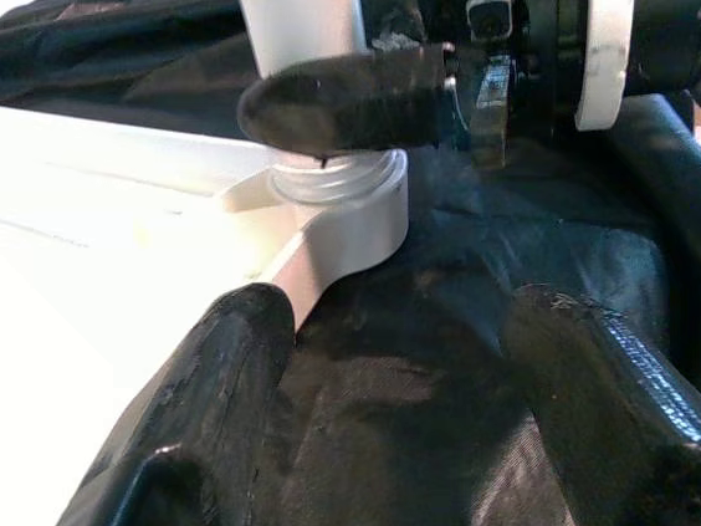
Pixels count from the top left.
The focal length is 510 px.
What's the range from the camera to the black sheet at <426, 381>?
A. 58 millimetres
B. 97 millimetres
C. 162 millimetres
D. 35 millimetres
C. 162 millimetres
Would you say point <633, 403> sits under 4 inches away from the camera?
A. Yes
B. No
A. Yes
